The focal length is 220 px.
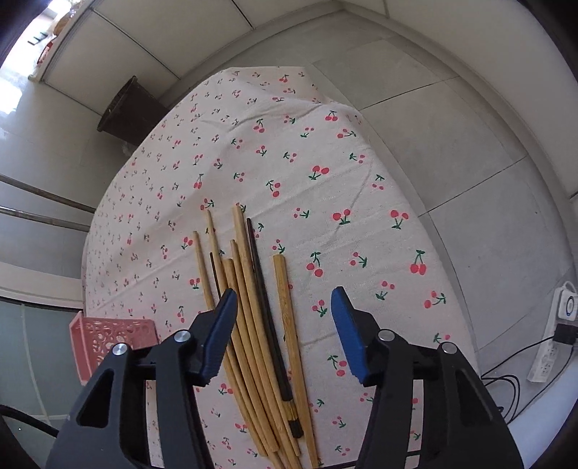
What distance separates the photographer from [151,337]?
21.0 cm

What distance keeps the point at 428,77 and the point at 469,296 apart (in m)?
0.571

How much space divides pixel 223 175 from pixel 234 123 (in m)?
0.068

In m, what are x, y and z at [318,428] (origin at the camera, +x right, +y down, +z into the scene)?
(0.027, 0.154, 0.130)

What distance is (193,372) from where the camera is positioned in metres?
0.059

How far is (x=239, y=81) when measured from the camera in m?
0.243

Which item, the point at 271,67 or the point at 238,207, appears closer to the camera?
the point at 238,207

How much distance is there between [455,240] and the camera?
33.0cm

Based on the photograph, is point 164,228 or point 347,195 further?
point 164,228

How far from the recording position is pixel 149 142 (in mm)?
309

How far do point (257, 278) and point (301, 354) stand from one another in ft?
0.229

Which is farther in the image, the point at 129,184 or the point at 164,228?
the point at 129,184

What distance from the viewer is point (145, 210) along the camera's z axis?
10.25 inches

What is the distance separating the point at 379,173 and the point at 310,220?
6.7cm

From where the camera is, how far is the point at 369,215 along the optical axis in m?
0.154

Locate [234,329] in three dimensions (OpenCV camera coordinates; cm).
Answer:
(-4.2, 7.6, 17.2)

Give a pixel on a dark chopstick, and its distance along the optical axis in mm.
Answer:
(265, 299), 172 mm

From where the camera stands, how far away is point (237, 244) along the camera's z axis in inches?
7.62

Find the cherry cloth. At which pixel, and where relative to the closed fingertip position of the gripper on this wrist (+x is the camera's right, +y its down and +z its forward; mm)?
[343,152], offset (48, -110, 45)
